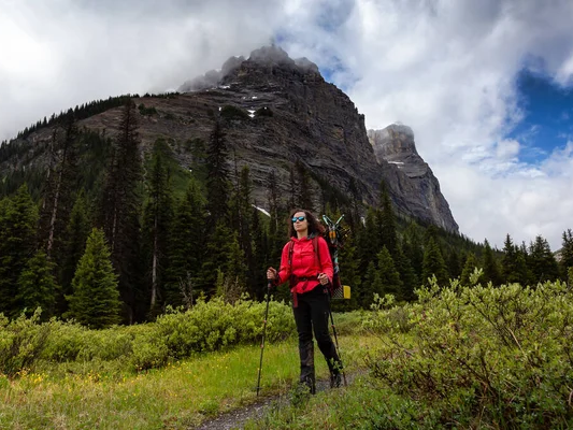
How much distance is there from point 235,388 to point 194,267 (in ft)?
107

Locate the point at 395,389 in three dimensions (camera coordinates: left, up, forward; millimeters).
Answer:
(-1066, -1714, 3782)

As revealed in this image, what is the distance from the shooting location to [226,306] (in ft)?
37.5

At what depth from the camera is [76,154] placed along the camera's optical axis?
35.8m

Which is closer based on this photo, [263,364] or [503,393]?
[503,393]

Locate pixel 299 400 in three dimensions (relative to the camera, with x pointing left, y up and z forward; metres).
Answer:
(-0.17, -2.35, 4.93)

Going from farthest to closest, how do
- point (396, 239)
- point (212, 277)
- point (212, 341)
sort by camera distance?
point (396, 239) > point (212, 277) > point (212, 341)

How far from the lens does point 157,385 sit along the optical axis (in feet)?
22.7

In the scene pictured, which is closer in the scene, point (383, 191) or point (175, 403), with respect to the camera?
point (175, 403)

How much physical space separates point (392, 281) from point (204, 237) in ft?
77.9

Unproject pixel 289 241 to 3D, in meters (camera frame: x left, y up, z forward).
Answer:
(-0.06, -0.44, 6.52)

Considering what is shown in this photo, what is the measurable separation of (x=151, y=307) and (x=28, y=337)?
27357 mm

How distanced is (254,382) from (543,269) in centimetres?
6350

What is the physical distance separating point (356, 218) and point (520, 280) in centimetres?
2766

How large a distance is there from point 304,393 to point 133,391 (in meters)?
3.02

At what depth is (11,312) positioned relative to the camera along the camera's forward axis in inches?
1076

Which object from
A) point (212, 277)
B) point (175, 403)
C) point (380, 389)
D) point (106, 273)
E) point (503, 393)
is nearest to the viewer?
point (503, 393)

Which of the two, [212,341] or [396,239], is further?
[396,239]

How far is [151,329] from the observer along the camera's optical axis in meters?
11.4

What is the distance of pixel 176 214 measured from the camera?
1568 inches

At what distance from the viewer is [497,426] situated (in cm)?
260

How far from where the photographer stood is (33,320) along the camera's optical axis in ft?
30.1

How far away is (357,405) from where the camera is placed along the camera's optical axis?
3943 mm
